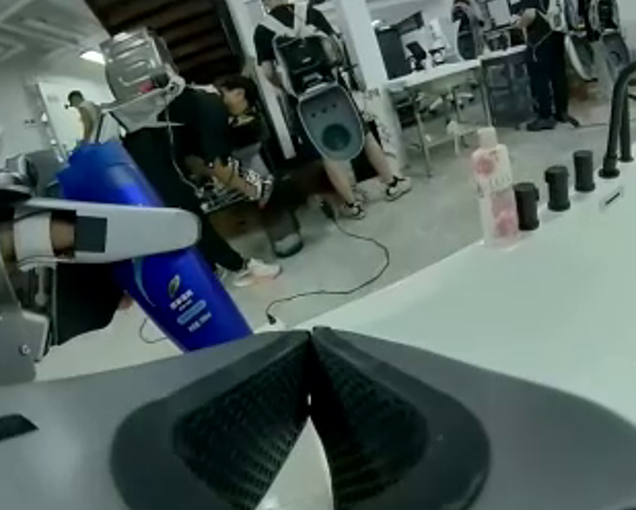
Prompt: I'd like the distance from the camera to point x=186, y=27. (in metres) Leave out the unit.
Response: 2.64

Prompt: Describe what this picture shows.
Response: A gripper's dark fingers are in the foreground beside a blue bottle and a white surface with a pink and white bottle, while several people stand or bend over in a bright room behind, some wearing equipment on their backs.

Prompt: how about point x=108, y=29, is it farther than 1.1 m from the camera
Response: Yep.

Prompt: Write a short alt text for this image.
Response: Tilted gripper-camera view of a blue bottle, a pink and white bottle and people working in a room.

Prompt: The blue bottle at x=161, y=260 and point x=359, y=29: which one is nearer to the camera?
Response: blue bottle at x=161, y=260

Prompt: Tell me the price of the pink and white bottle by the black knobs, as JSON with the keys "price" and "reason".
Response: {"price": null, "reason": "No price is visible in the photo, so it can't be told."}

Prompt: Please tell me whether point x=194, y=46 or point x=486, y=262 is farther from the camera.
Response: point x=194, y=46

